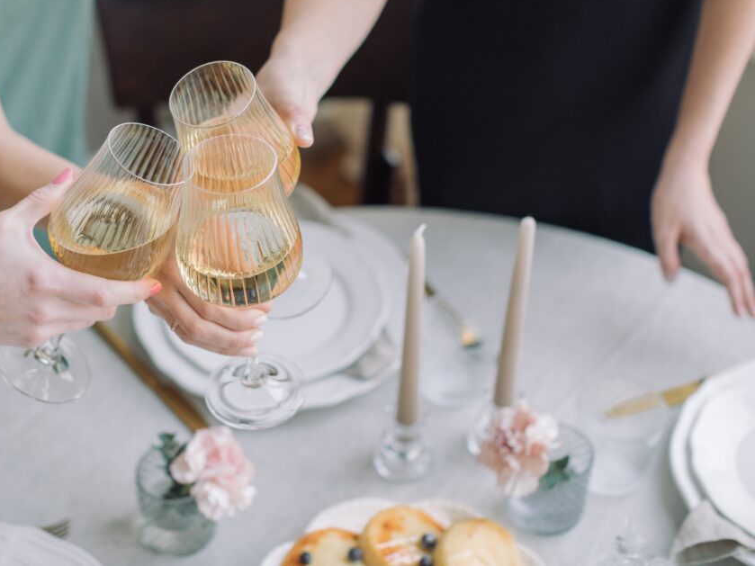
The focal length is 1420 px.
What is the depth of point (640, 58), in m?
1.551
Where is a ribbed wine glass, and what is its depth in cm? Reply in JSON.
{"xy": [240, 265], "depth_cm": 101.0}
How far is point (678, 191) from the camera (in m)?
1.470
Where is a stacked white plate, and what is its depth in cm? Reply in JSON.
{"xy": [316, 328], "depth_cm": 136.6}
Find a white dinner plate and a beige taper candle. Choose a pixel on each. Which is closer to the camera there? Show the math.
White dinner plate: pixel (315, 388), depth: about 131.2 cm
Beige taper candle: pixel (413, 331), depth: about 117.9 cm
Depths: 117.9 < 131.2
Answer: beige taper candle
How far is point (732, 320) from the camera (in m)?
1.415
